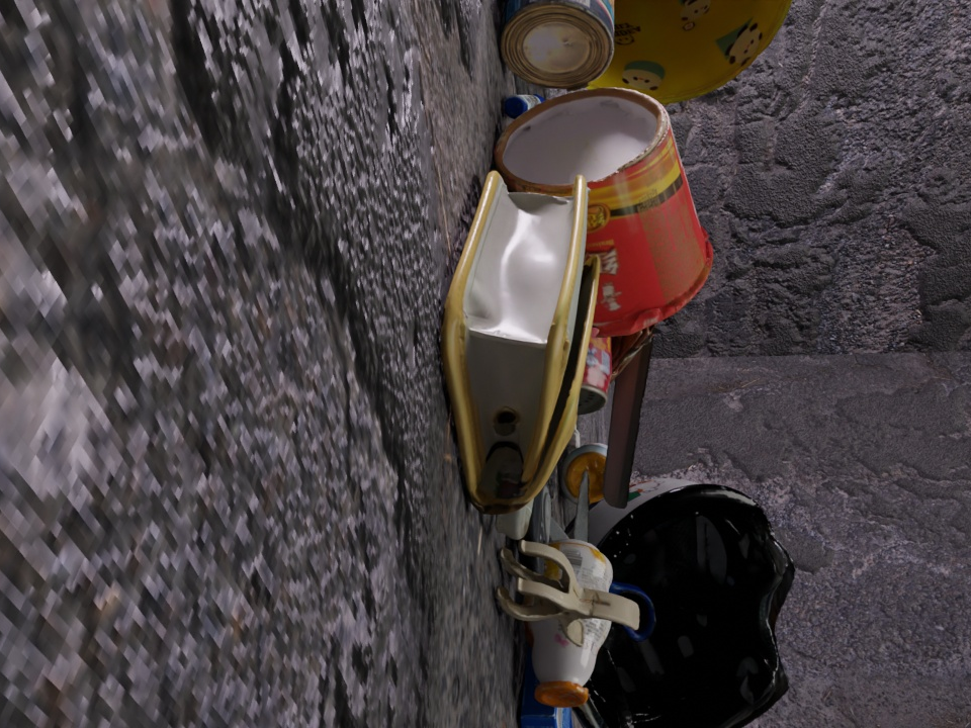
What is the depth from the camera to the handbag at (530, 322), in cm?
49.9
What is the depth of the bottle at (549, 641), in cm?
63.7
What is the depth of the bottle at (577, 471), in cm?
105.6
